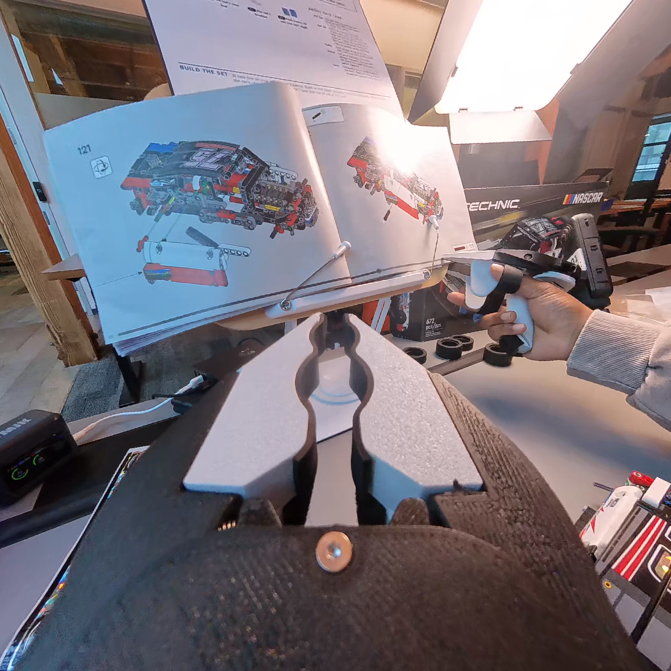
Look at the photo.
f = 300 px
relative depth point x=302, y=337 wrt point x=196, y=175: -13.3 centimetres.
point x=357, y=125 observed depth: 35.9 centimetres.
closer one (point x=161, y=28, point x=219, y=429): Point x=219, y=429.
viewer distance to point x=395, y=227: 36.8 centimetres.
